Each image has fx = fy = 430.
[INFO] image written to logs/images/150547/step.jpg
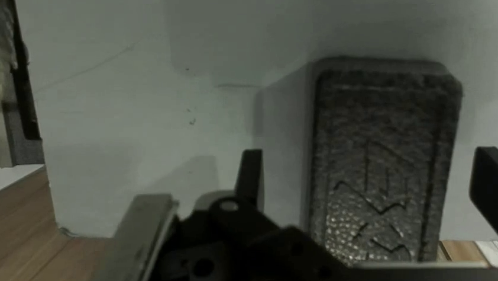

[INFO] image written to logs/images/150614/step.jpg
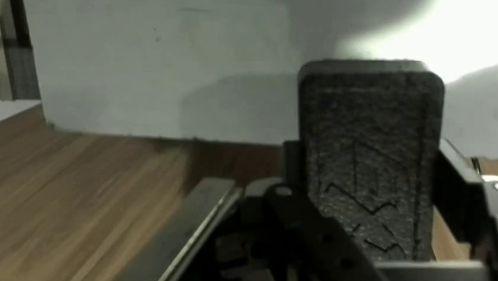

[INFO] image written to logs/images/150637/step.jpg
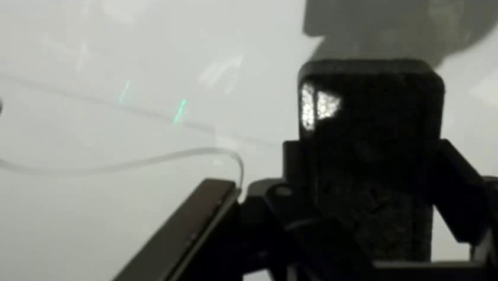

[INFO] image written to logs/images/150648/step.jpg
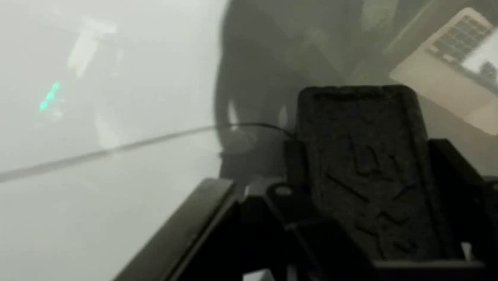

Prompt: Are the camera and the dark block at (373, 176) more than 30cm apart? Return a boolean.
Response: False

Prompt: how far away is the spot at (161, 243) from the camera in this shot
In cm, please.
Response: About 10.3cm.

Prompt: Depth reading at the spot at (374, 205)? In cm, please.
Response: About 14.2cm.

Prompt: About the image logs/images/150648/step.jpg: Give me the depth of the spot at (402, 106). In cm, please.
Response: About 16.5cm.

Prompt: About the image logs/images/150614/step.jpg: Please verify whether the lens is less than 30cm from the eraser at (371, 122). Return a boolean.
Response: True

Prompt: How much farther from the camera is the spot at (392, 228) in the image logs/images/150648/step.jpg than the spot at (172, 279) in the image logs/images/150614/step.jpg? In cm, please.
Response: 4.7cm.

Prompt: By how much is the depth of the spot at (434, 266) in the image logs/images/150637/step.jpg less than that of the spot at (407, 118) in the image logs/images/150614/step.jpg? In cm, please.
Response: 6.4cm.

